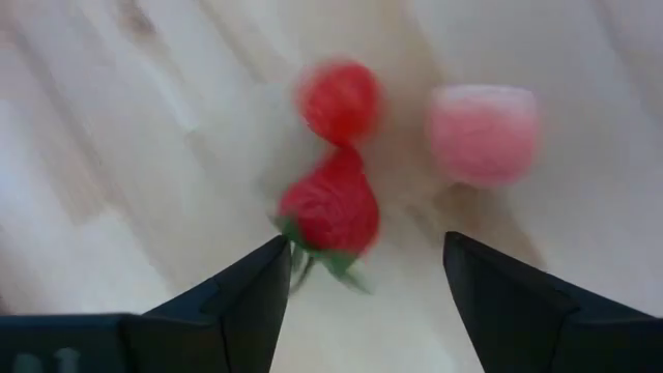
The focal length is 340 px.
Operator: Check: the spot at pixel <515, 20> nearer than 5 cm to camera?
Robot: no
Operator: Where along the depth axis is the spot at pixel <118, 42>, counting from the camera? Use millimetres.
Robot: 123 mm
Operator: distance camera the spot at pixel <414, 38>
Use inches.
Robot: 4.1 in
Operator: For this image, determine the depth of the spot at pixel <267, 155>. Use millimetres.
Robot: 120 mm
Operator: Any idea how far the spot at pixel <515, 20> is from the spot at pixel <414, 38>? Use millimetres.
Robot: 29 mm
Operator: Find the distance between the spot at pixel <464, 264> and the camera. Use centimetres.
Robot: 9.0 cm
